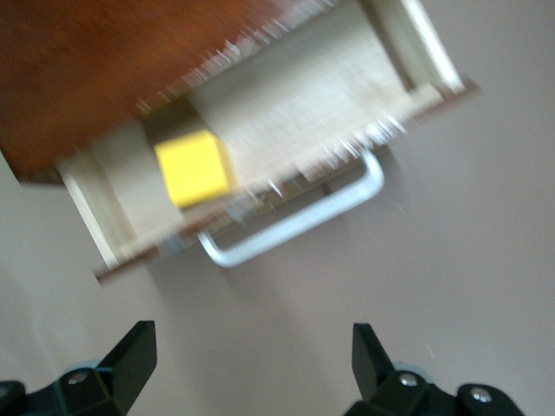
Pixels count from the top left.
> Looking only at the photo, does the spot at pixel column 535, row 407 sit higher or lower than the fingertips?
In the photo, the spot at pixel column 535, row 407 appears lower than the fingertips.
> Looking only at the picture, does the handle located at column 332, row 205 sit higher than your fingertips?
Yes.
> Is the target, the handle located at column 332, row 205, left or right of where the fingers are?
Pretty sure it's right.
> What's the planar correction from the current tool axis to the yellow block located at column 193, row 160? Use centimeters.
You'd move 6.0 cm left and 8.6 cm up.
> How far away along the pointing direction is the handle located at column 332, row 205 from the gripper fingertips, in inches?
Close to 5.0 in.
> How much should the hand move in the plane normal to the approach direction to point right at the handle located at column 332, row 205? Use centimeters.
It's 5.7 cm right and 4.8 cm up in the gripper's frame.
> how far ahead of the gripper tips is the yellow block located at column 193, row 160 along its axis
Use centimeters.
12.8 cm.
